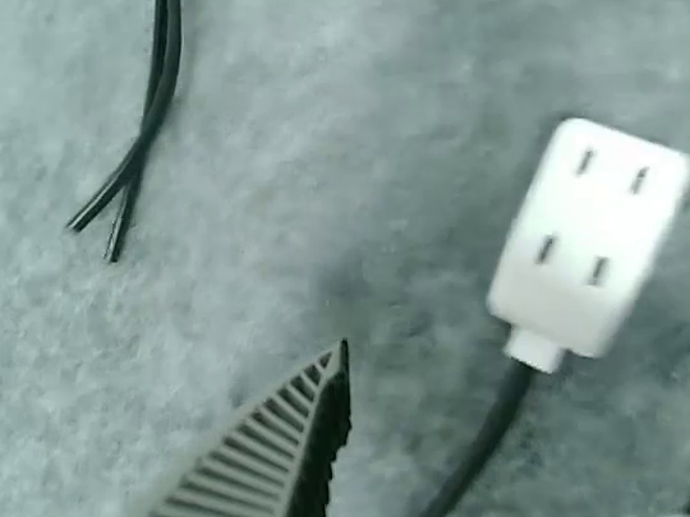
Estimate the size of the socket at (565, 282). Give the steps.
Physical size: about 5.7 cm
Opposite edges: (528, 366), (631, 135)
Apparent size = sqrt((631 - 528)^2 + (366 - 135)^2) = 253 px
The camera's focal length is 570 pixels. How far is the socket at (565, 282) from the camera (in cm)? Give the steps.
Depth = focal length * physical size / apparent size = 570 * 5.7 / 253 = 12.8 cm
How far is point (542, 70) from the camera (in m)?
0.16
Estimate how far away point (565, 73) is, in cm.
15.6
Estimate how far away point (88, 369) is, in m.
0.18
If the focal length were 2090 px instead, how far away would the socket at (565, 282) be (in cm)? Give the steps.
Depth = focal length * physical size / apparent size = 2090 * 5.7 / 253 = 47.1 cm
